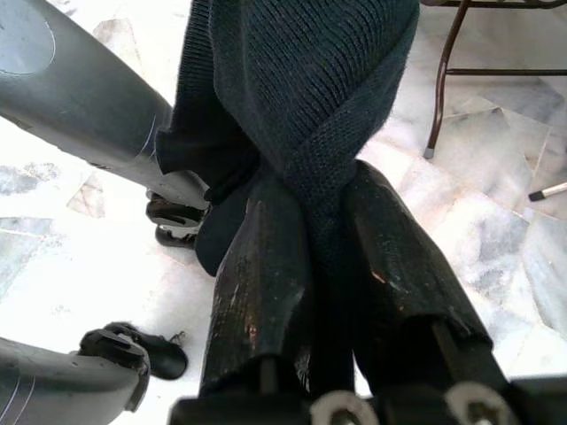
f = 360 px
- closer to camera: point (335,163) or point (168,353)?
= point (335,163)
- For this image, determine the depth of point (62,88). (Unit: inches) Digits only.
= 8.5
- Distance, point (361,14) to point (142,138) in inches? Digits only.
= 9.8
